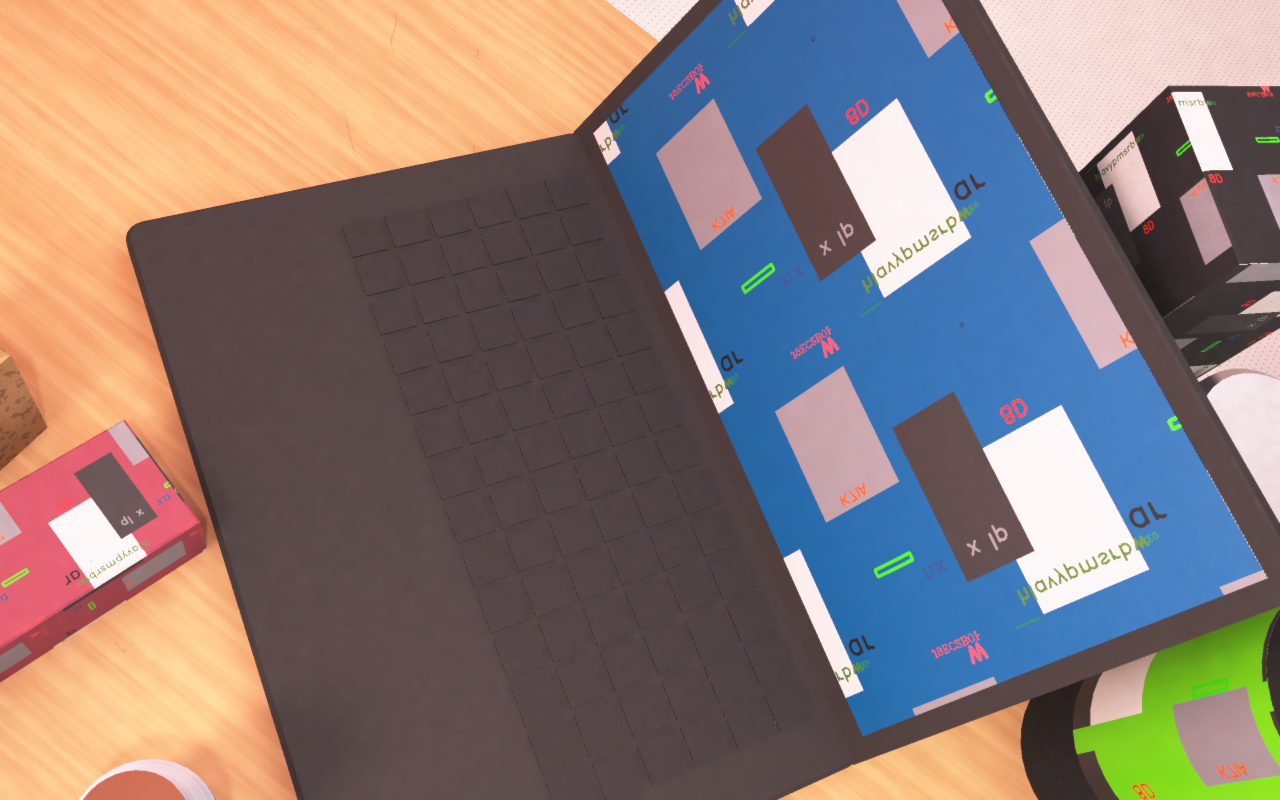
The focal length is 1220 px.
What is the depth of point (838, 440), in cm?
48.2
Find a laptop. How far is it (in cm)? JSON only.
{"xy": [699, 427], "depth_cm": 53.0}
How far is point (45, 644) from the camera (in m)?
0.432
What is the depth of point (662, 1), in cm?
182.7
